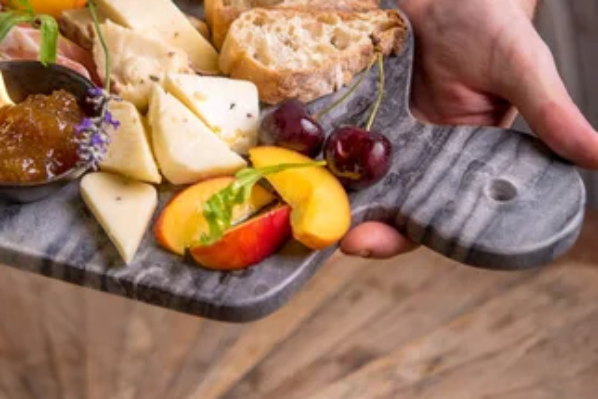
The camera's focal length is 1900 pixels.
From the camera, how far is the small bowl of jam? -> 82.4 centimetres.
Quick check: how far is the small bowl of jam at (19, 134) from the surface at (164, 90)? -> 7.2 centimetres.
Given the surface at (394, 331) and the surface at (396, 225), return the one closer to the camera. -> The surface at (396, 225).
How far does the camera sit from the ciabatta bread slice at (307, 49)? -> 89.1 centimetres.
